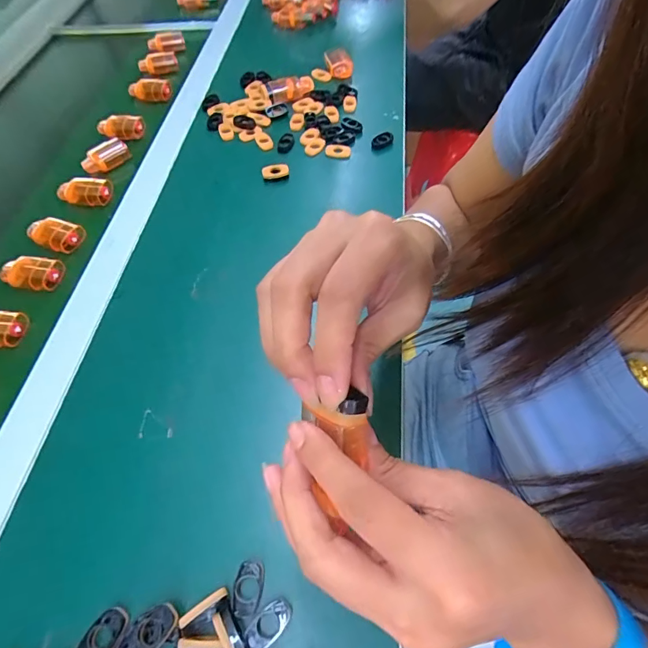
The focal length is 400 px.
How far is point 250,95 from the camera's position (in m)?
0.60

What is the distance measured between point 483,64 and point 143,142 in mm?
744

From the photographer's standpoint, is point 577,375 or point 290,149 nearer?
point 577,375

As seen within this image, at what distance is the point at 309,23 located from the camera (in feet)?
2.40

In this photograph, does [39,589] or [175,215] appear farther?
[175,215]

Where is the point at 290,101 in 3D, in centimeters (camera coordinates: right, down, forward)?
(-4.8, -32.2, 58.2)

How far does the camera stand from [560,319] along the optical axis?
214mm

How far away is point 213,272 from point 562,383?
1.117 feet

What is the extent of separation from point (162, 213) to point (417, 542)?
43.8cm

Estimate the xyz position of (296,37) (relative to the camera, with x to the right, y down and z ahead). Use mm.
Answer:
(-49, -508, 712)

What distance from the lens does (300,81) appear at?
1.983ft

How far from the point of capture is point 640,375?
0.627ft

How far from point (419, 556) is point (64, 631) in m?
0.28

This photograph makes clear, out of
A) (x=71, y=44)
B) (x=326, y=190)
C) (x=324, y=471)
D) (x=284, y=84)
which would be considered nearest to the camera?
(x=324, y=471)

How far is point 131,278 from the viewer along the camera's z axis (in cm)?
41.7

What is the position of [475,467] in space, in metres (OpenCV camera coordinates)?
(0.138, 0.131, 0.366)

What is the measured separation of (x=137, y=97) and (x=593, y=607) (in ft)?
2.49

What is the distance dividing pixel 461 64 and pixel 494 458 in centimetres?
89.0

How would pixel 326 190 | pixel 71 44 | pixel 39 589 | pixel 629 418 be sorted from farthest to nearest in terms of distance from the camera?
pixel 71 44, pixel 326 190, pixel 39 589, pixel 629 418

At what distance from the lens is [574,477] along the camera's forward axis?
208 mm

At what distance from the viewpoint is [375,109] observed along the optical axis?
0.77m

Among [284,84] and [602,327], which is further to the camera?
[284,84]

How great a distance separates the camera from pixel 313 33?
28.20 inches
